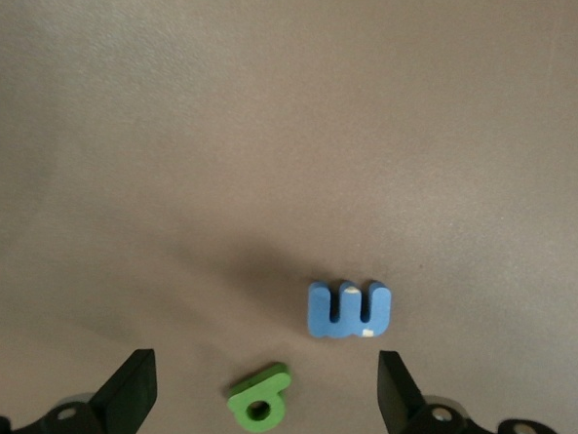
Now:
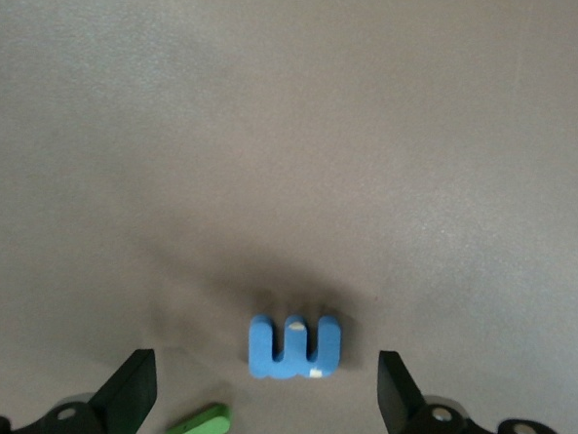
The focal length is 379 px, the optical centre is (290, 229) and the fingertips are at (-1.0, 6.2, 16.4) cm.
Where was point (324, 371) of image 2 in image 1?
[375, 330]
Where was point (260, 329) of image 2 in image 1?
[318, 294]
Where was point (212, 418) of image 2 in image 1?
[275, 375]
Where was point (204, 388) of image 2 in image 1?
[266, 348]
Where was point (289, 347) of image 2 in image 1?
[345, 310]
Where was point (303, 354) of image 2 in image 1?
[357, 316]
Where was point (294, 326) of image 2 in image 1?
[349, 290]
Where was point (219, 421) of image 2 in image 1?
[281, 377]
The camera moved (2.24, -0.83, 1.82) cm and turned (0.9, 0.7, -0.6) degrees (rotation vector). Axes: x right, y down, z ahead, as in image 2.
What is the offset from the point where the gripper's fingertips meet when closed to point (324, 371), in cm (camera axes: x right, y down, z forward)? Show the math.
Match in image 1: (375, 330)
Lens distortion: small
Without the rotation = (375, 330) rotated by (-0.9, -0.7, 0.6) degrees = (369, 337)
Parallax in x = 369 - 324 = 45 px
Pixels from centre = 369 - 290 = 79 px
Depth = (focal length * move right - pixels from centre * move ahead) / parallax = (379 * 2.24 - 79 * 1.82) / 45 = (848.96 - 143.78) / 45 = 705.18 / 45 = 15.7 cm
Right of the camera = (x - centre x) * depth / focal length = (324 - 290) * 15.7 / 379 = 1.4 cm
Down from the camera = (y - centre y) * depth / focal length = (371 - 229) * 15.7 / 379 = 5.9 cm
Offset = (right, down, depth) - fingertips = (1.4, 5.9, 15.7) - (-1.0, 6.2, 16.4) = (2.4, -0.3, -0.7) cm
Would the fingertips close on that exact spot? maybe
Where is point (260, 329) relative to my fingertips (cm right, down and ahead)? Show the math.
Match in image 1: (318, 294)
Lens distortion: small
Without the rotation = (318, 294) rotated by (-0.9, -0.7, 0.6) degrees = (313, 300)
Parallax in x = 313 - 260 = 53 px
Pixels from centre = 313 - 290 = 23 px
Depth = (focal length * move right - pixels from centre * move ahead) / parallax = (379 * 2.24 - 23 * 1.82) / 53 = (848.96 - 41.86) / 53 = 807.1 / 53 = 15.2 cm
Right of the camera = (x - centre x) * depth / focal length = (260 - 290) * 15.2 / 379 = -1.2 cm
Down from the camera = (y - centre y) * depth / focal length = (329 - 229) * 15.2 / 379 = 4.0 cm
Offset = (right, down, depth) - fingertips = (-1.2, 4.0, 15.2) - (-1.0, 6.2, 16.4) = (-0.2, -2.2, -1.2) cm
Would the fingertips close on that exact spot? no
